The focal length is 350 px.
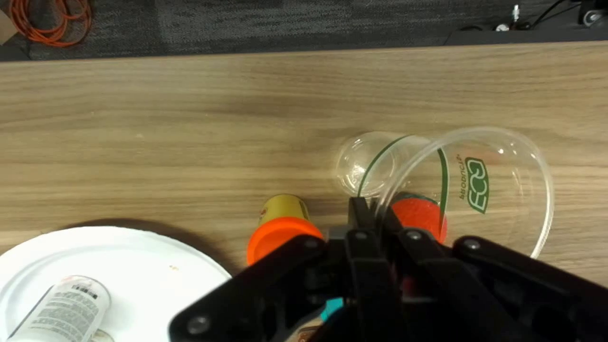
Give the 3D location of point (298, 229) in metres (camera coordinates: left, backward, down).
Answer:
(0.004, -0.220, 0.036)

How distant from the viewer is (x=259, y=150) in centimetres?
25.4

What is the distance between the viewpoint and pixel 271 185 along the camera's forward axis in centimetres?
26.5

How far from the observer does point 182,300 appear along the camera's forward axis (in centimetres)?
29.6

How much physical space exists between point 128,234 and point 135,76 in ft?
0.359

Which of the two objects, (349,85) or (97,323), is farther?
(97,323)

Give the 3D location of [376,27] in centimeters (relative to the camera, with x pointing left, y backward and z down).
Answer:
(-26.3, -128.6, -53.6)

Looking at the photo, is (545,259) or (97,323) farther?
(545,259)

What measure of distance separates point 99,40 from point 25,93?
1204mm

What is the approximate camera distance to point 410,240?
0.124 m

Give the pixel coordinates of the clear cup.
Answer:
(468,180)

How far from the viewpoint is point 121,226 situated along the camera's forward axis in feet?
0.877

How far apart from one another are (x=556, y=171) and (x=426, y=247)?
228 millimetres

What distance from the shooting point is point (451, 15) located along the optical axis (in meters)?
1.299

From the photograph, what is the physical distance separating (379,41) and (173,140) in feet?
4.000

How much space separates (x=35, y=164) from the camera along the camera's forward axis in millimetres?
245

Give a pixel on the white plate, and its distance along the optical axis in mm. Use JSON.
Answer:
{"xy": [152, 290], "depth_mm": 289}

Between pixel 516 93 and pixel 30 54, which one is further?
pixel 30 54

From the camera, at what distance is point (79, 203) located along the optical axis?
25.8cm
